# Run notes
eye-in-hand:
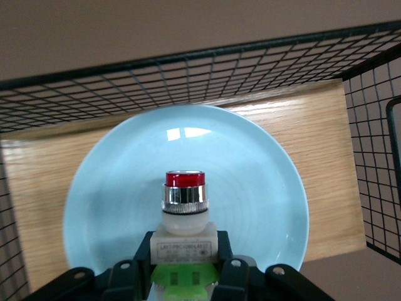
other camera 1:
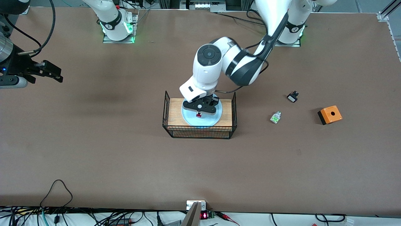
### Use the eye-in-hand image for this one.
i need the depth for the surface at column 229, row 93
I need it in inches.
7.8 inches

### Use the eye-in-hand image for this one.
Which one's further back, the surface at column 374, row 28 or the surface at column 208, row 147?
the surface at column 208, row 147

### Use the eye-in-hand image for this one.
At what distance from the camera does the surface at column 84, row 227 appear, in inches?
7.3 inches

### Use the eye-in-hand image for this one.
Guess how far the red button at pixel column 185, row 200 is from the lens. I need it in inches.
5.2 inches

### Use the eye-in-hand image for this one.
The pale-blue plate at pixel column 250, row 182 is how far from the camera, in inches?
7.9 inches

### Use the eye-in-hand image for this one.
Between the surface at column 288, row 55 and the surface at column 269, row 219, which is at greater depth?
the surface at column 269, row 219

